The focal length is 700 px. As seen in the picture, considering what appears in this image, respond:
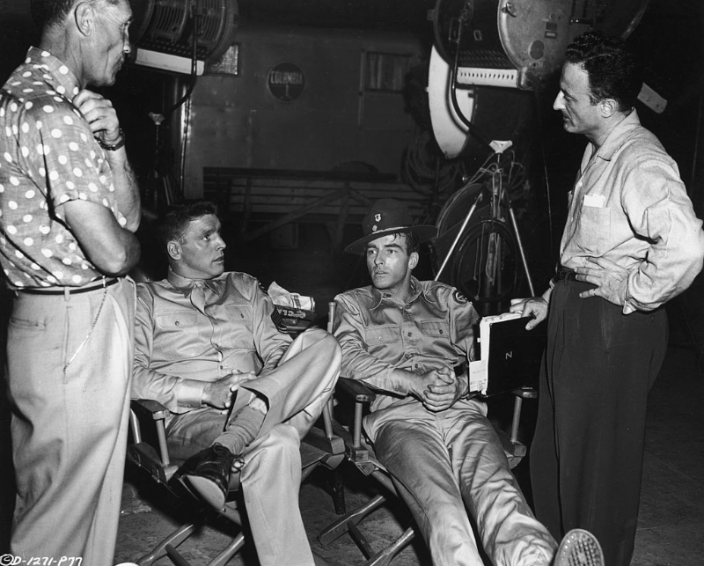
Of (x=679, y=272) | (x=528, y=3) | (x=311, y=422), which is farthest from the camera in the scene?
(x=528, y=3)

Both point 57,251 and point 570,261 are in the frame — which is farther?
point 570,261

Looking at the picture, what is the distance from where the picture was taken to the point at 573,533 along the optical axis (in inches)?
83.7

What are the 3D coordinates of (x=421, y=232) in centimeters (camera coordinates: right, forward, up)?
(34, 342, 24)

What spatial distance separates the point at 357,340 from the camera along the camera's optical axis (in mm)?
3174

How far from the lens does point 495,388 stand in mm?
2936

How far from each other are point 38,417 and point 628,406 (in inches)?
78.3

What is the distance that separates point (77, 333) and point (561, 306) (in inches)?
66.9

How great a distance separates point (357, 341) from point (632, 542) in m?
1.36

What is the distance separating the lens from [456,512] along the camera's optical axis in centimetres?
248

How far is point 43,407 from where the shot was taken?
205 centimetres

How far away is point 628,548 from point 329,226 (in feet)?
24.6

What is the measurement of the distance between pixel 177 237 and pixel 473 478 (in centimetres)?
161

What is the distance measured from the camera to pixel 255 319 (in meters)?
3.20

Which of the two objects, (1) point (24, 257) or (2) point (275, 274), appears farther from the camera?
(2) point (275, 274)

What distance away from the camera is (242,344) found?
3150 millimetres

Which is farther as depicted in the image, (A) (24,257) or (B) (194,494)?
(B) (194,494)

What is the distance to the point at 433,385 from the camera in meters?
2.95

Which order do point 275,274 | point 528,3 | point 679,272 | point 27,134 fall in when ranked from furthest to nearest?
point 275,274, point 528,3, point 679,272, point 27,134

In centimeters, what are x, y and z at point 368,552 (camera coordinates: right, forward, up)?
(7, 296, -114)

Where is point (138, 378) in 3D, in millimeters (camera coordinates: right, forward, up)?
(-851, 2803, -379)

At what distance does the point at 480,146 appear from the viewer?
6.74 m

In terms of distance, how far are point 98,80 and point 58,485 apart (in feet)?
4.02
